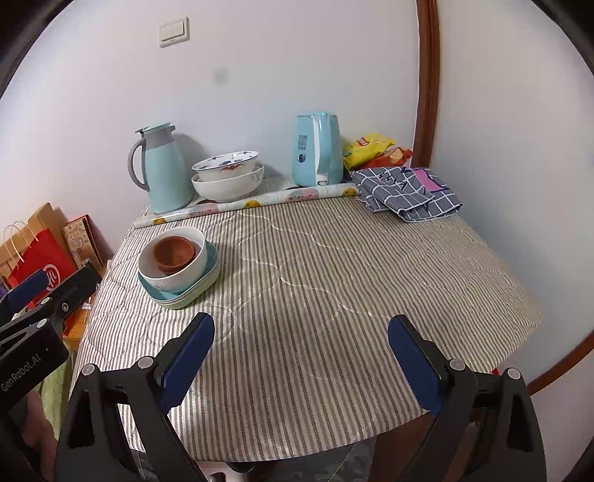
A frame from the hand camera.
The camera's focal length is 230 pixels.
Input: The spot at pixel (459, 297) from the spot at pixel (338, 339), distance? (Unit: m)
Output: 0.227 m
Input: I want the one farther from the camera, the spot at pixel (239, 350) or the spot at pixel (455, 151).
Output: The spot at pixel (455, 151)
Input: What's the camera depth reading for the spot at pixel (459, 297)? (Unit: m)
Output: 0.320 m
